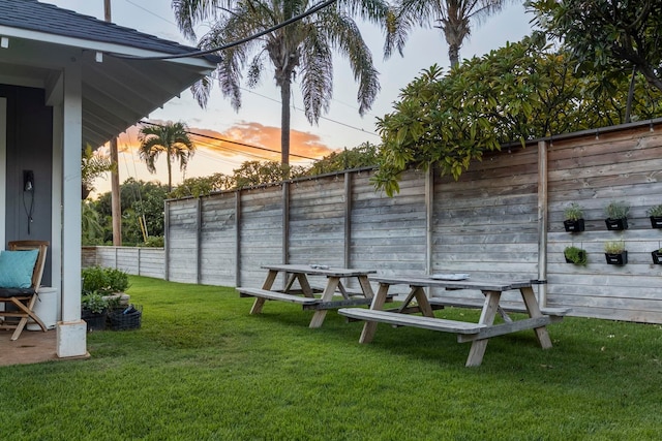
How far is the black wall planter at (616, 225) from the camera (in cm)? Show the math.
Endpoints: (605, 224), (627, 224)
True span ~ 21.7 cm
Apparent span = 627 - 605 = 22 px
Focal length ~ 500 px
Depth = focal length * true span / apparent span = 500 * 21.7 / 22 = 493.2 cm
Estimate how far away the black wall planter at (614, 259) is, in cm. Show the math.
Endpoints: (605, 258), (627, 258)
True span ~ 21.5 cm
Apparent span = 627 - 605 = 22 px
Depth = focal length * true span / apparent span = 500 * 21.5 / 22 = 488.6 cm
